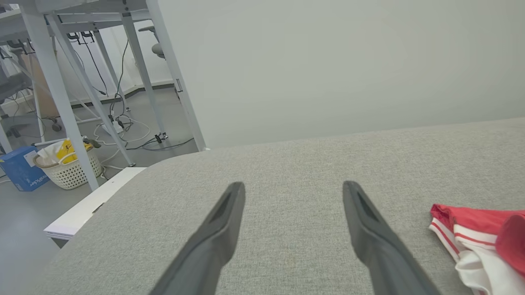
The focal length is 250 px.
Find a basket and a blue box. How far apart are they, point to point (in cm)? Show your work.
Basket: pixel (70, 168), depth ≈ 119.0 cm
Blue box: pixel (19, 168), depth ≈ 124.4 cm
Difference across the image ≈ 34.5 cm
Depth difference = 124.4 − 119.0 = 5.4 cm
Distance = √(difference across the image² + depth difference²) = √(34.5² + 5.4²) = 34.9 cm
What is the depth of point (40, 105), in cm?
209.8
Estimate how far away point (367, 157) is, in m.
0.36
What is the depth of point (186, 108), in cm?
70.3
